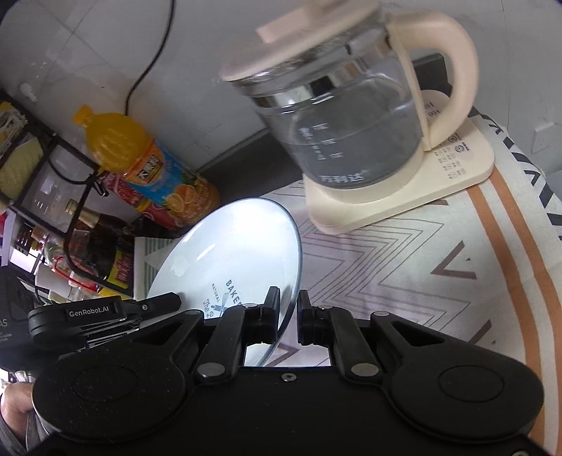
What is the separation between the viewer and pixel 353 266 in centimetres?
25.5

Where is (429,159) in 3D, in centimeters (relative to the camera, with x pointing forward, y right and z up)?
(23.4, 14.4, 7.4)

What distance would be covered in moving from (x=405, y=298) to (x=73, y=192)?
0.575m

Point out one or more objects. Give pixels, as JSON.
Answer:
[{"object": "black wire rack", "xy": [95, 246]}]

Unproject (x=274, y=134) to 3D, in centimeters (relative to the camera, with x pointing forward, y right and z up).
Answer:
(22.0, -1.3, 8.5)

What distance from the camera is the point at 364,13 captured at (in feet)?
0.378

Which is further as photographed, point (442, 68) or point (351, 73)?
point (442, 68)

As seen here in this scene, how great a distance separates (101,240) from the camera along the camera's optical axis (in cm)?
36.5

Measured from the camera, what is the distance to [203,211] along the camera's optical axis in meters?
0.402

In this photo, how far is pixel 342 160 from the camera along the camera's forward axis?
0.663ft

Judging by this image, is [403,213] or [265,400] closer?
[265,400]

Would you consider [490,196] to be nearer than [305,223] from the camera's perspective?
Yes

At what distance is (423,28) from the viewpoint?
12.2cm

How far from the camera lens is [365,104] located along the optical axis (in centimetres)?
16.4

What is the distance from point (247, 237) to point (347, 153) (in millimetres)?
101

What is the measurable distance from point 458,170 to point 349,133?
125 mm

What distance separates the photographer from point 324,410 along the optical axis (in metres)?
0.044

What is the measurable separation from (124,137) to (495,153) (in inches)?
17.73
